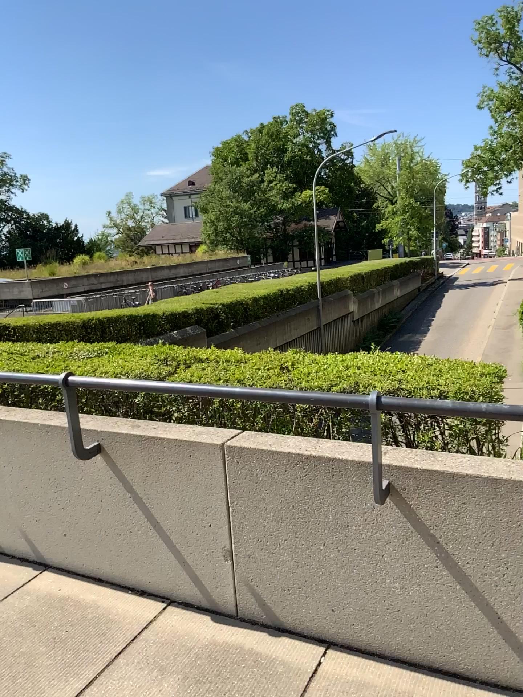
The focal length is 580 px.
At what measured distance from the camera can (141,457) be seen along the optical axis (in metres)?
2.57

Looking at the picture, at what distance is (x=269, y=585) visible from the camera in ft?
7.84

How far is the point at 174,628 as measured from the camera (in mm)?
2420

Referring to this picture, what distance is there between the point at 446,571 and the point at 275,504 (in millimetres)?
670

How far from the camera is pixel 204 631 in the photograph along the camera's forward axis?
2391 millimetres

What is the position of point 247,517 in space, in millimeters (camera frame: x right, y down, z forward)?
(-51, 720, 2363)

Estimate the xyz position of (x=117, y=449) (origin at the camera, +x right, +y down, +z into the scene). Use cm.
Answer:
(-65, 49, 263)

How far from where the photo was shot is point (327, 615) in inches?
90.4

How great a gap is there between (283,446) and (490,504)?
76 cm

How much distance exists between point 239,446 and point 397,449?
25.0 inches

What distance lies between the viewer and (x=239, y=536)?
2.40 metres

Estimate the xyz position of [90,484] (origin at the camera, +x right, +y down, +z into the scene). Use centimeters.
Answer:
(-81, 68, 275)

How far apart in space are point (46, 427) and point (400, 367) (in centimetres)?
192

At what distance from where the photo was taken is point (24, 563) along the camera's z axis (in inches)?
118

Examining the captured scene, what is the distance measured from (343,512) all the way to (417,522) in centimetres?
27

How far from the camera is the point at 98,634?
2395mm

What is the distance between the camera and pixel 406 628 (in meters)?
2.15

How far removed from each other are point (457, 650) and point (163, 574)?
129cm
